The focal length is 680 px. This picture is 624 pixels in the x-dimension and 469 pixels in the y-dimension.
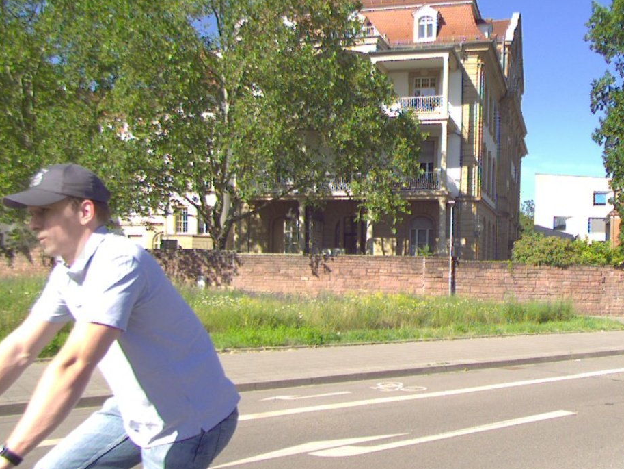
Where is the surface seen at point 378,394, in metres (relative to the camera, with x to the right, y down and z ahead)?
(0.93, 2.15, 9.32)

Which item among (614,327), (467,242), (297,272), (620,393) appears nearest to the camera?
(620,393)

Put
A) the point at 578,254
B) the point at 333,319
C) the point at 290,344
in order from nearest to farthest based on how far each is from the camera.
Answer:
the point at 290,344 → the point at 333,319 → the point at 578,254

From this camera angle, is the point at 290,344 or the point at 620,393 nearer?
the point at 620,393

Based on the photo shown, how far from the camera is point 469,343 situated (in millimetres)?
15268

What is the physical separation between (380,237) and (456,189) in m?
5.65

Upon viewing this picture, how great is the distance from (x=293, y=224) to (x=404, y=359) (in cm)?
3125

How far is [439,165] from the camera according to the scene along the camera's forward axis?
42.6 metres

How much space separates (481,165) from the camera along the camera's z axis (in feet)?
137

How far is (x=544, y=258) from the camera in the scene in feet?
95.3

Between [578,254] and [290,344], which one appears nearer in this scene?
[290,344]

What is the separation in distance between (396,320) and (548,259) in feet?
45.9

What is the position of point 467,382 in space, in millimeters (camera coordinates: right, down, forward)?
(2492, 2270, 10522)

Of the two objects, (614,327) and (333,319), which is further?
(614,327)

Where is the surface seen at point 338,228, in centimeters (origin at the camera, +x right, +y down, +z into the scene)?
(191, -37, 4600)

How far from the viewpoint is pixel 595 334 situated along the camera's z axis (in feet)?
59.7

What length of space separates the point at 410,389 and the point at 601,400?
2.72 meters

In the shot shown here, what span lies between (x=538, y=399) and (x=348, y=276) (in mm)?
21949

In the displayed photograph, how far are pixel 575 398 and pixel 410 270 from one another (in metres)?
20.9

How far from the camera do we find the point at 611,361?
13512 mm

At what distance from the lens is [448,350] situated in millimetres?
14027

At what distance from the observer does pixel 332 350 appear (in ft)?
44.3

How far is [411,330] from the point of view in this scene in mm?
16427
